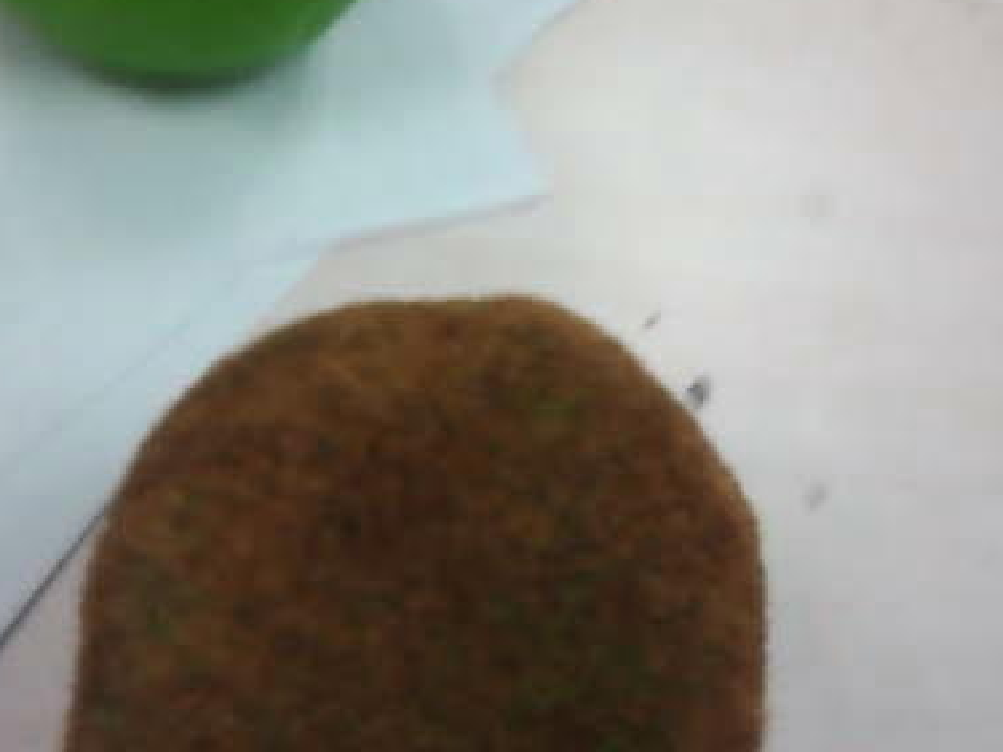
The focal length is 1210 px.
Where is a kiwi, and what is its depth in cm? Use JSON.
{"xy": [415, 729], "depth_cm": 7.7}
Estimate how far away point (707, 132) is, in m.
0.234
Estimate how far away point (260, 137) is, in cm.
20.8
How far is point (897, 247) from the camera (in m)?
0.229
